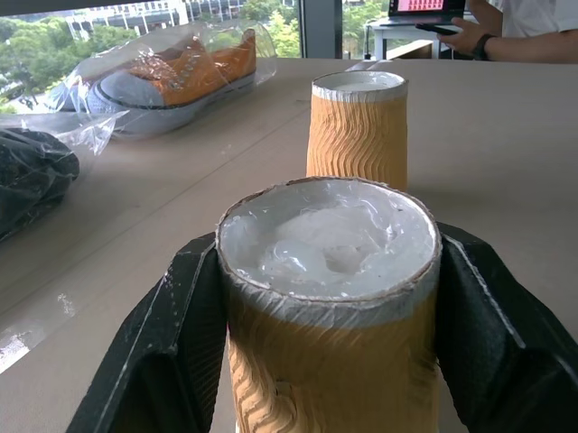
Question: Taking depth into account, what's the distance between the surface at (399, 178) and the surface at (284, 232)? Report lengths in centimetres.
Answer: Approx. 14.9 centimetres.

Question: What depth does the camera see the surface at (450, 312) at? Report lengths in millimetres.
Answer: Approx. 76 millimetres.

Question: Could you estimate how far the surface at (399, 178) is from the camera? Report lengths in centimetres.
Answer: Approx. 22.0 centimetres.

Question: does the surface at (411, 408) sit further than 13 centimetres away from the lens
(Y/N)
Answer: N.

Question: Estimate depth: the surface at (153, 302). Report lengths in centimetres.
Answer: Approx. 6.7 centimetres.

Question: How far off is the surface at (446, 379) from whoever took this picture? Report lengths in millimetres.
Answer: Approx. 77 millimetres.

